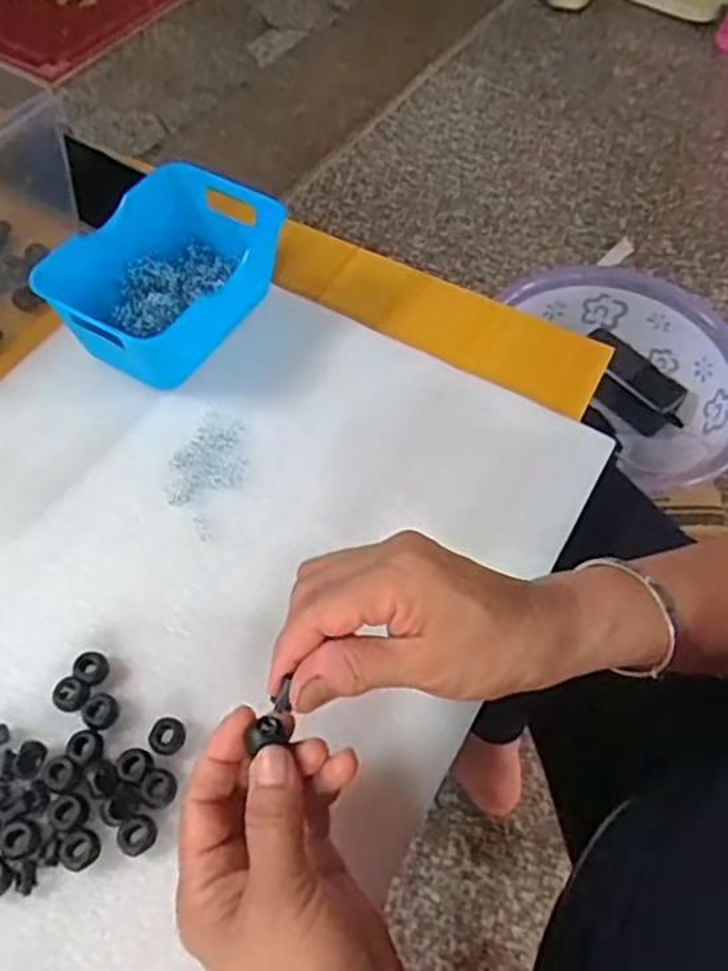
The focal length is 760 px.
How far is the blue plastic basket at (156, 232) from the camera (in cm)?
51.0
